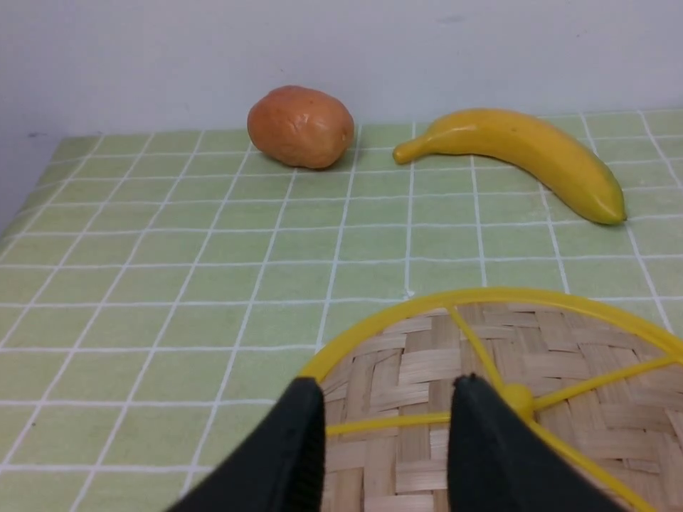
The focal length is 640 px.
### Can you see whether the surface at [680, 281] or the surface at [389, 114] is farther from the camera?
The surface at [389, 114]

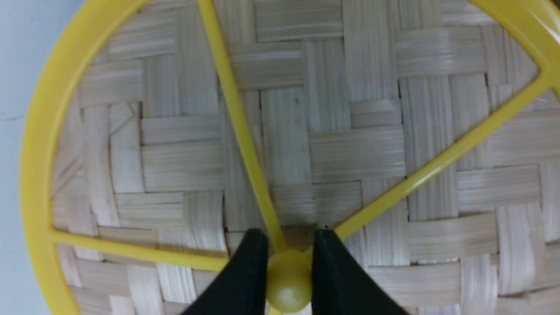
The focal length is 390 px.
### Can you see whether the surface at [331, 257] or the surface at [169, 267] is farther from the camera?
The surface at [169, 267]

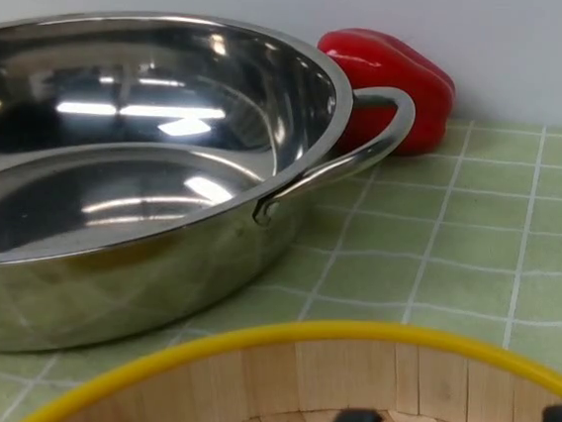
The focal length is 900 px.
### Can you see whether the surface at [247, 340] or the surface at [371, 269] is farther from the camera?
The surface at [371, 269]

